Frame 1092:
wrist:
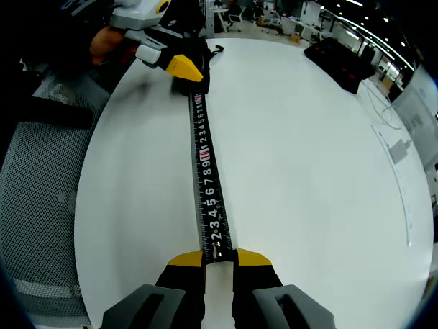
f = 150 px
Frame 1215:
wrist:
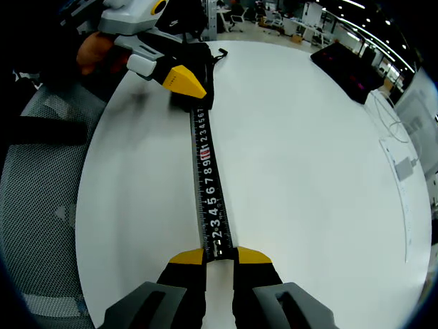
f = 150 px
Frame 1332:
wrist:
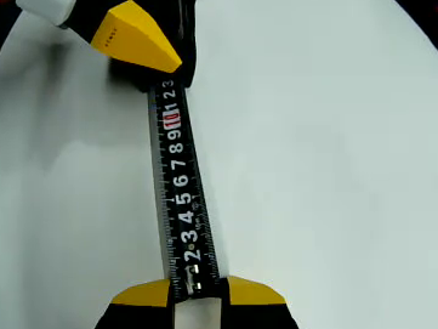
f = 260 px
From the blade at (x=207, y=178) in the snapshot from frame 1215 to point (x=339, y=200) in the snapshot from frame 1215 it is 16 cm.
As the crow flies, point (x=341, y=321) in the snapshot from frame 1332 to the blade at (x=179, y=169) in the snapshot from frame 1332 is 13 cm.
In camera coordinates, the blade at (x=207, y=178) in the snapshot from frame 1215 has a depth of 13 cm.
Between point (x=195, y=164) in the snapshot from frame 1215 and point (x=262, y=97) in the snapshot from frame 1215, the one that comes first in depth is point (x=195, y=164) in the snapshot from frame 1215.
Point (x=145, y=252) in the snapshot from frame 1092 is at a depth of 12 cm.
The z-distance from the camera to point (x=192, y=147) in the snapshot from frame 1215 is 17 cm.
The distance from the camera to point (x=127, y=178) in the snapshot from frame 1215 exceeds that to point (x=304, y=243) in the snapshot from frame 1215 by 4 cm.
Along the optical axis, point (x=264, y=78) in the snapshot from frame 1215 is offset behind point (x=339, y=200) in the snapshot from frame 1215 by 10 cm.
